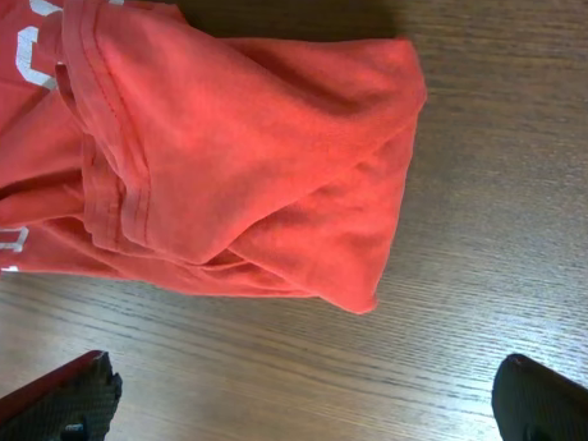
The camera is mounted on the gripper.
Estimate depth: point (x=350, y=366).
~25.8 cm.
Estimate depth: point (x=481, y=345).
~23.2 cm.
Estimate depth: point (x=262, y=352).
~27.3 cm.
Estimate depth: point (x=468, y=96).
~19.4 cm.
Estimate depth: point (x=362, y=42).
~16.6 cm.
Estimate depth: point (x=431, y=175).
~21.0 cm.
